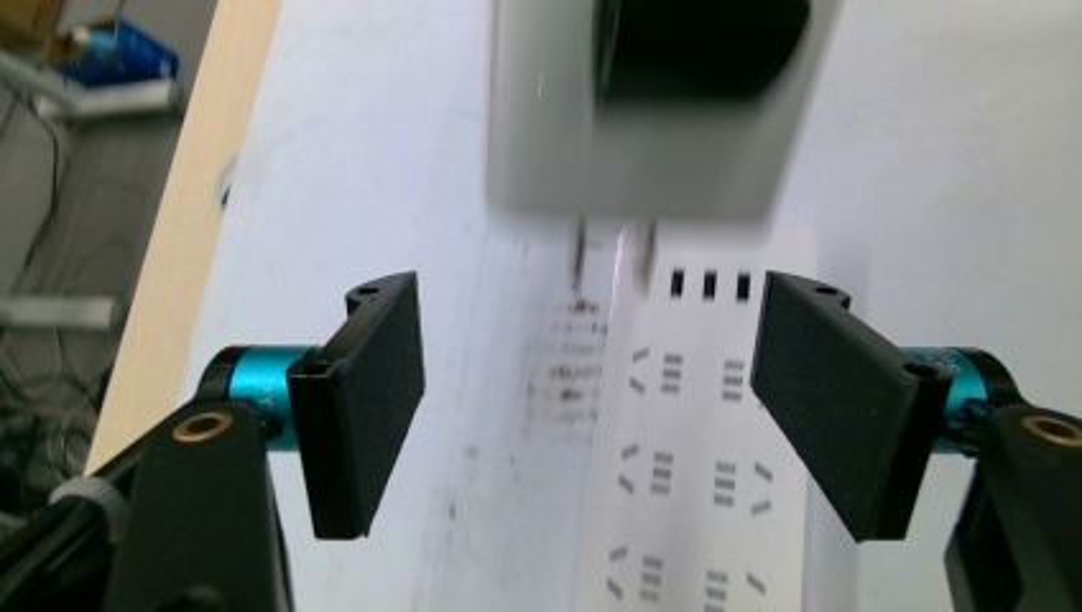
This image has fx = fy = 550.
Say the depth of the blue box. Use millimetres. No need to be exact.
About 1518 mm from the camera.
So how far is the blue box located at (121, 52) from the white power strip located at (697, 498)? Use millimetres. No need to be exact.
Straight line: 1944 mm.
